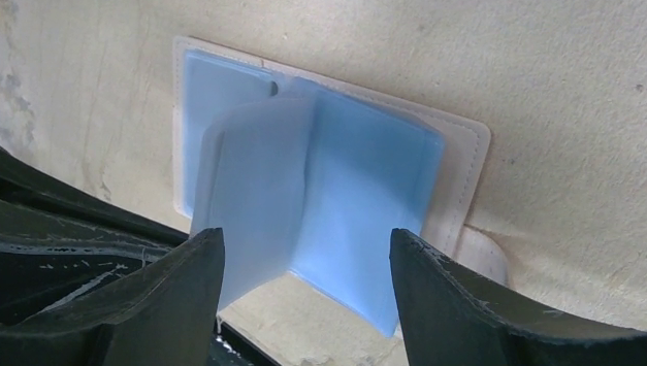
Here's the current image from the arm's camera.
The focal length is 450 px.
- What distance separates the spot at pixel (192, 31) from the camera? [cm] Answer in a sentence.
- In this image, the depth of the spot at pixel (192, 31) is roughly 22.0 centimetres.
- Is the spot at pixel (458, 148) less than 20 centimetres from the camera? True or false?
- True.
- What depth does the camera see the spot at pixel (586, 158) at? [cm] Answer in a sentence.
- The spot at pixel (586, 158) has a depth from the camera of 14.3 centimetres.
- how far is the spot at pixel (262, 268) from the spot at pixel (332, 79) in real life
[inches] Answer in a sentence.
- The spot at pixel (332, 79) and the spot at pixel (262, 268) are 3.4 inches apart.
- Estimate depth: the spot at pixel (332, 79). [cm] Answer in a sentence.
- The spot at pixel (332, 79) sits 18.4 centimetres from the camera.
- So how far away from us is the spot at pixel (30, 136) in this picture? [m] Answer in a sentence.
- The spot at pixel (30, 136) appears at a camera distance of 0.360 metres.
